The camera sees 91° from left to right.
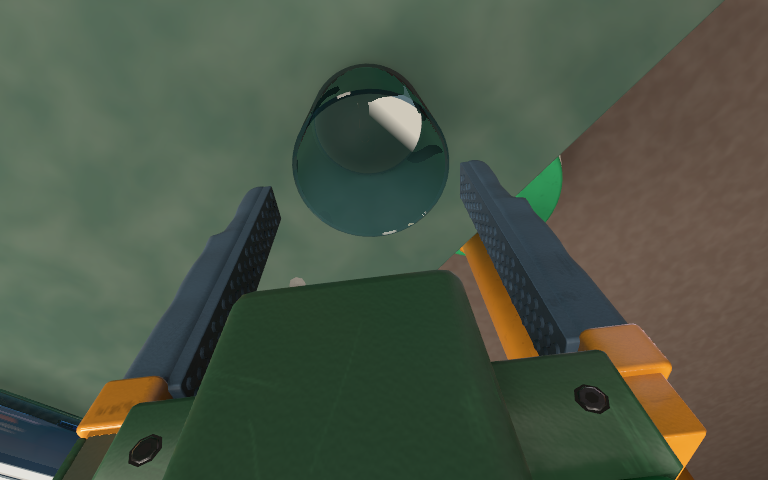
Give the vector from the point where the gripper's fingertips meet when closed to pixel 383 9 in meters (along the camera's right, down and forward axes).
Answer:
(0.007, -0.095, 0.025)

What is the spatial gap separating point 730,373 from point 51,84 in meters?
2.35

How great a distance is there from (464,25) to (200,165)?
0.17m

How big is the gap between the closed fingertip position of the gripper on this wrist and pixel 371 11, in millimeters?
98

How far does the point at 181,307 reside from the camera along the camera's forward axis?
0.328ft

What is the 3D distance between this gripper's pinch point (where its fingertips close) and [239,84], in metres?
0.10

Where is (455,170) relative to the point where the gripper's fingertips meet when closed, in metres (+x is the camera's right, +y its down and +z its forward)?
(0.053, -0.023, 0.075)

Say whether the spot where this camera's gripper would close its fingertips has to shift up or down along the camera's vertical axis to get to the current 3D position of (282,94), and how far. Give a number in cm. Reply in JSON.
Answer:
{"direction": "up", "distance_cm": 6.0}

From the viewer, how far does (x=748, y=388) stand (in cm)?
174.2

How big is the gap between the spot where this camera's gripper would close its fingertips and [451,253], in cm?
12.9

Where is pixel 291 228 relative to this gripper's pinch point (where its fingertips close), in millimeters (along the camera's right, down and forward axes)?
(-56, 14, 92)

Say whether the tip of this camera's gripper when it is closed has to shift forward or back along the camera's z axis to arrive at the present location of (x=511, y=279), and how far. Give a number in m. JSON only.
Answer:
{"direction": "back", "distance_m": 0.057}

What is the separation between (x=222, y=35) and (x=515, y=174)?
0.19m

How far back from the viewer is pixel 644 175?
3.632 ft

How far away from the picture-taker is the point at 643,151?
1.06 m

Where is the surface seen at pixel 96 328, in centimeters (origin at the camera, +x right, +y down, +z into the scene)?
(-22.7, 7.0, 29.9)

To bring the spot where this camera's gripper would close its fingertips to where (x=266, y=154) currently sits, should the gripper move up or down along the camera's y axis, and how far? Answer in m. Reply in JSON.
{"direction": "up", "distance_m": 0.030}

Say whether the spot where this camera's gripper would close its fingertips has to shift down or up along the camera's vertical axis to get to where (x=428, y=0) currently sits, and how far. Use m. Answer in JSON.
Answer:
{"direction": "up", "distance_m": 0.099}

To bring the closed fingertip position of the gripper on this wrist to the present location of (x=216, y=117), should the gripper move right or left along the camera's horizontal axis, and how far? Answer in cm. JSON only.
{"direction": "left", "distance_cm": 8.9}

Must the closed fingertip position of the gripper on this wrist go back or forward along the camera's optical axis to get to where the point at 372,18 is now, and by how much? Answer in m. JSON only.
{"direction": "forward", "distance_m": 0.027}
